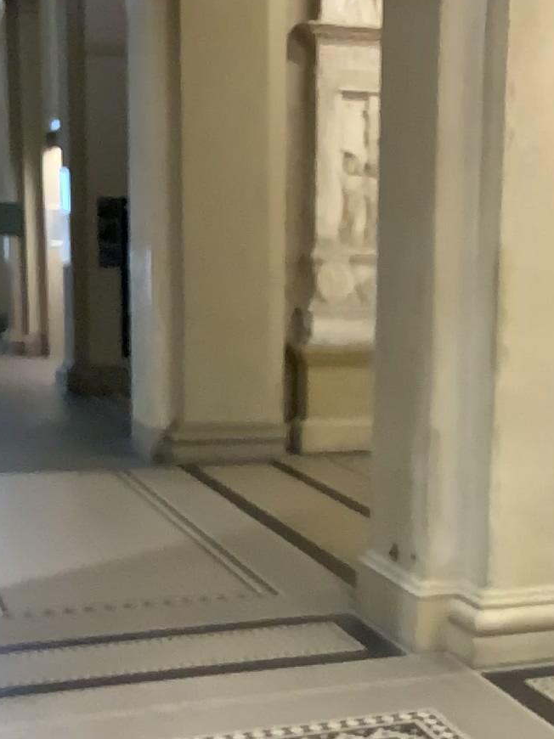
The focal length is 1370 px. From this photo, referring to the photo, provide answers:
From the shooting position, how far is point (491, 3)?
4.75 meters

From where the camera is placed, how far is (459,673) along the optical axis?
4.71 m

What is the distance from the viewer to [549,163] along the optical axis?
193 inches

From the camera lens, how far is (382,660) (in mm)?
4845

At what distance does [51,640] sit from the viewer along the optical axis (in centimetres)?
492
